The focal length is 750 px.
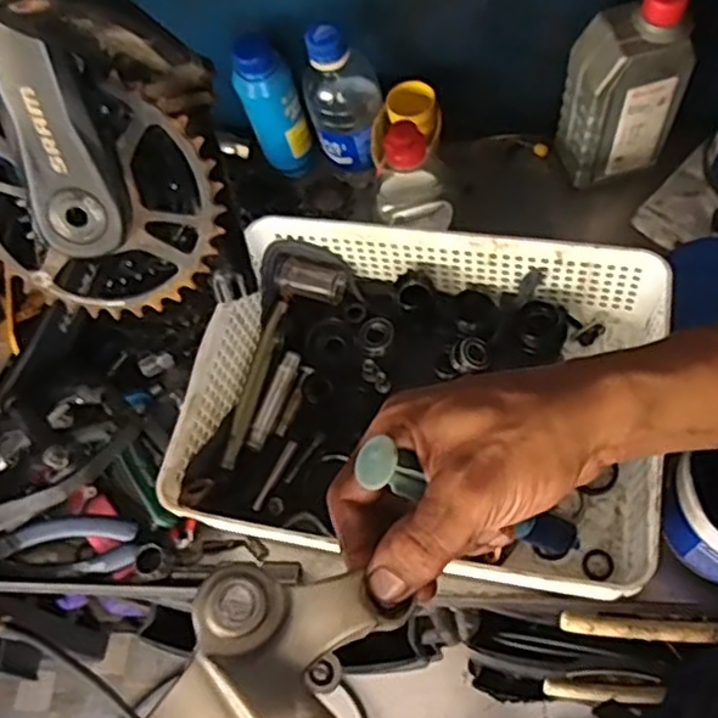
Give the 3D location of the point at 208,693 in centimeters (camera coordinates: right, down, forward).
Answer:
(-5.7, 12.7, 29.4)

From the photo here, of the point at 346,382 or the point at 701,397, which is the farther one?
the point at 346,382

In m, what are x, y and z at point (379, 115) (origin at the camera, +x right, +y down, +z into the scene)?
(0.017, -0.204, 0.623)

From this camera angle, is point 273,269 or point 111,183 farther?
point 273,269

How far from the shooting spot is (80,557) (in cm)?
58.8

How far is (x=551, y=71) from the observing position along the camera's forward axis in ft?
2.081

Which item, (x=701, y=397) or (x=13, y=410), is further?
(x=13, y=410)

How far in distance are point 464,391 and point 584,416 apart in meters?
0.051

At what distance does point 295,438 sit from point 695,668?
13.85 inches

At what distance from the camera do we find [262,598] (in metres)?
0.310

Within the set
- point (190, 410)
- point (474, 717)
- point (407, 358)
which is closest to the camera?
point (190, 410)

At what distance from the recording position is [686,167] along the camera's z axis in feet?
2.182

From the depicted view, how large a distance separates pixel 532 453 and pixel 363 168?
16.32 inches

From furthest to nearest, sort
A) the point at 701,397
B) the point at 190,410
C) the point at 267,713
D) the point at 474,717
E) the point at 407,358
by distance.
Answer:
the point at 474,717 → the point at 407,358 → the point at 190,410 → the point at 701,397 → the point at 267,713

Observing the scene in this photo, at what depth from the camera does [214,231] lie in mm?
412

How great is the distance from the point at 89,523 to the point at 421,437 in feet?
1.156

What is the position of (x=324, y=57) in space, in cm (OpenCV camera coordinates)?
(-2.6, -22.8, 56.6)

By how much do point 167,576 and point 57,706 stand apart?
0.995 meters

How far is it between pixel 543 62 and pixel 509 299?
0.206 meters

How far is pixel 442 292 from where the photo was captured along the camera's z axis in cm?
63.7

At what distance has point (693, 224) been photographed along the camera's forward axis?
2.097 feet

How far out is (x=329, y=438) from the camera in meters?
0.591

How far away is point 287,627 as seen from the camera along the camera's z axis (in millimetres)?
302
